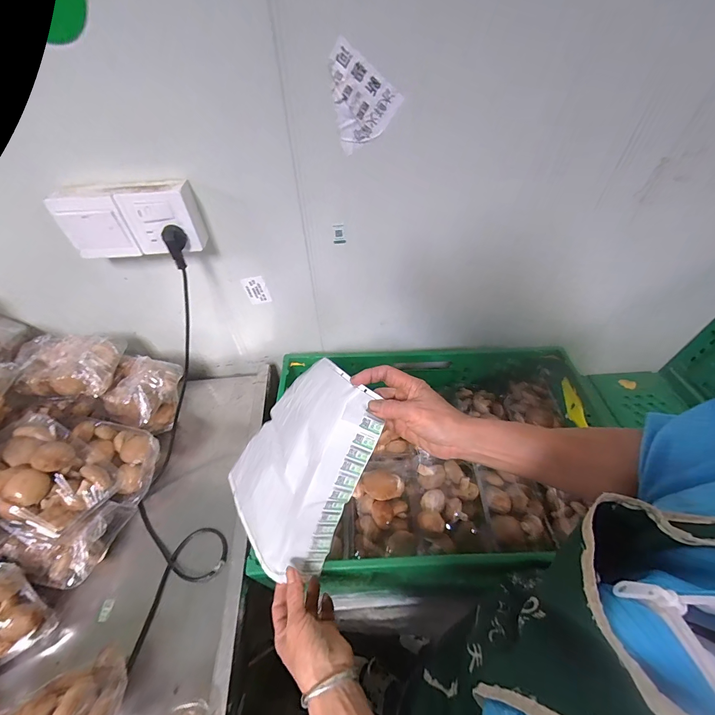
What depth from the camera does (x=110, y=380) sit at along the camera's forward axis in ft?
1.800

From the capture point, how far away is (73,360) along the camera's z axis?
1.728 ft

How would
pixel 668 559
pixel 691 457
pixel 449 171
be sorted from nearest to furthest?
pixel 668 559 < pixel 691 457 < pixel 449 171

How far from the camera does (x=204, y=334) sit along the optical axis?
2.166 ft

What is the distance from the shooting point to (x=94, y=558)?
47.4 centimetres

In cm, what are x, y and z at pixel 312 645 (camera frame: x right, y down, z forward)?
(-4.5, 29.0, 33.0)

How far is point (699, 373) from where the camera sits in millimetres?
829

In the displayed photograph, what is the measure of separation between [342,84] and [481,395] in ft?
2.001

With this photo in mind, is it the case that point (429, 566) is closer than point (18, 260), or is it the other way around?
point (429, 566)

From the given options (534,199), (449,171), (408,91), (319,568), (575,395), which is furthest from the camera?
(575,395)

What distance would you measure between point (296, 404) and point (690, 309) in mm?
955

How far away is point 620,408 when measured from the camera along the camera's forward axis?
0.820m

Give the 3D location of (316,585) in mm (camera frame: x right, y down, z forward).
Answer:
(-54, 298, 428)

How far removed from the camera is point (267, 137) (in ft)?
1.408

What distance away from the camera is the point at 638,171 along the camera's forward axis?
528 mm

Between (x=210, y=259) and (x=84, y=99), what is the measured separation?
0.748 feet

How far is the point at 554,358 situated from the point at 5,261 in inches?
40.20

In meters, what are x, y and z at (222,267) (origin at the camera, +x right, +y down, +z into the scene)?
(-0.229, -0.152, 0.557)

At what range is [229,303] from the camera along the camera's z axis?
2.003ft

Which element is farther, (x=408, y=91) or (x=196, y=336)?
(x=196, y=336)

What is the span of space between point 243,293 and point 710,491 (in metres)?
0.621

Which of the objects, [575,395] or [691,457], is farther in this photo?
[575,395]

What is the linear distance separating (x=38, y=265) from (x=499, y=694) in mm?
772
